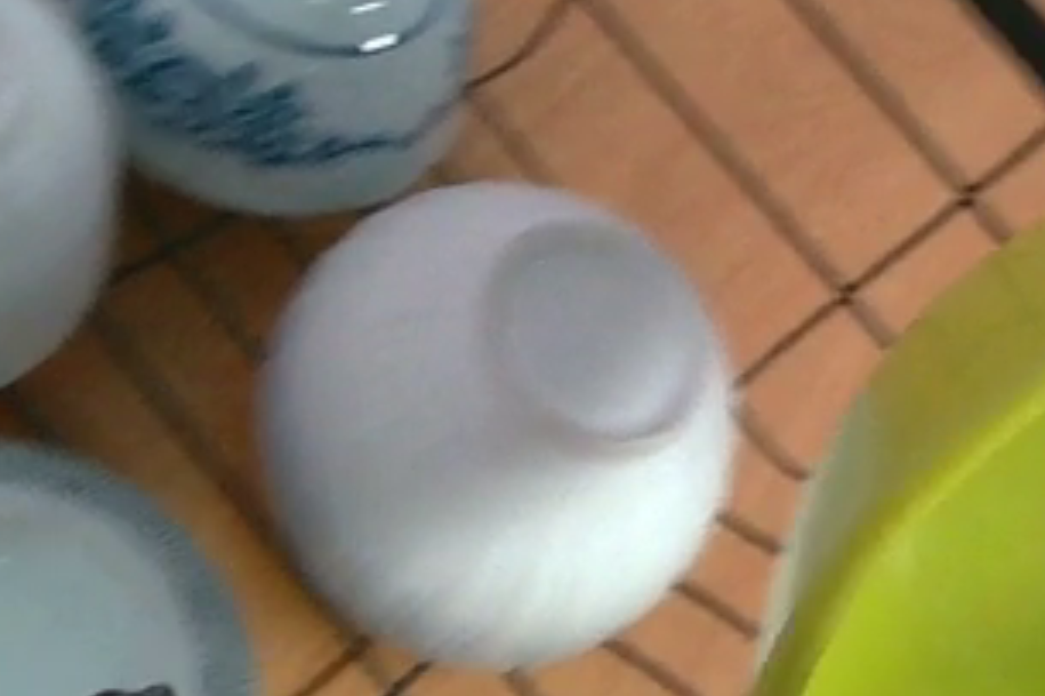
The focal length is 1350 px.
<question>teleop here, will the smooth white bowl at pixel column 498, row 426 fit between the pads at 4.6 centimetres open? (yes/no)</question>
<answer>No.</answer>
